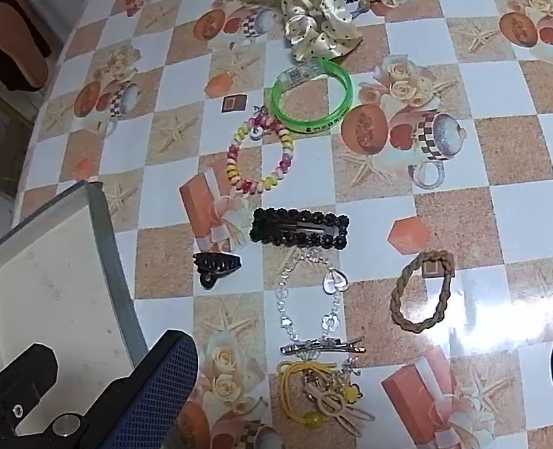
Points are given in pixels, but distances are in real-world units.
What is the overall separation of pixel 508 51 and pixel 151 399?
41.7 cm

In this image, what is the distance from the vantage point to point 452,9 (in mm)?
378

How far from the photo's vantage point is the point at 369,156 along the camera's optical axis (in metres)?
0.349

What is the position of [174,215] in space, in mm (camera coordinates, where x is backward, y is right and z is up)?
(-386, -96, 8)

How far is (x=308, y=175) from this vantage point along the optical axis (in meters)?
0.359

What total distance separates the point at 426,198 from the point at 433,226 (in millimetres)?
24

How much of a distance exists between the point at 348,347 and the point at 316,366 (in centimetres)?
2.9

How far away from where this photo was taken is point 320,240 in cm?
33.3

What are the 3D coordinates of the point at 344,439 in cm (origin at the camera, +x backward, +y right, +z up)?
(-28.4, 4.4, -16.2)

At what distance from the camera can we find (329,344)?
1.016 ft

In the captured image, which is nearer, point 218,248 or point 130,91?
point 218,248

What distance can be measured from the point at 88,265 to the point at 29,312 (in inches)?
3.94

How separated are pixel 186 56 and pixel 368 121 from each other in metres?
0.233

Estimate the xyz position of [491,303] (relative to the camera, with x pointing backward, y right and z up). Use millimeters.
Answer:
(-282, 159, -62)

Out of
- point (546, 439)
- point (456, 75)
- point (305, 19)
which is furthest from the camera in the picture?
point (305, 19)

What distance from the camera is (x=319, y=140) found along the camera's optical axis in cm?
36.7

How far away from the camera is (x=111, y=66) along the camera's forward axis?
488 millimetres

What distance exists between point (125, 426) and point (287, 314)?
0.248m

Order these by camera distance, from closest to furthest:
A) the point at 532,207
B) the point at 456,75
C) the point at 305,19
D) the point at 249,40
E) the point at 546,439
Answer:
the point at 546,439 → the point at 532,207 → the point at 456,75 → the point at 305,19 → the point at 249,40

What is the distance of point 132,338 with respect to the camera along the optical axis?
1.131ft

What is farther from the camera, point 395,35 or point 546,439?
point 395,35

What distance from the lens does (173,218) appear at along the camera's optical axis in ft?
1.265

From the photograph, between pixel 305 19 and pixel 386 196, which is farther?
pixel 305 19
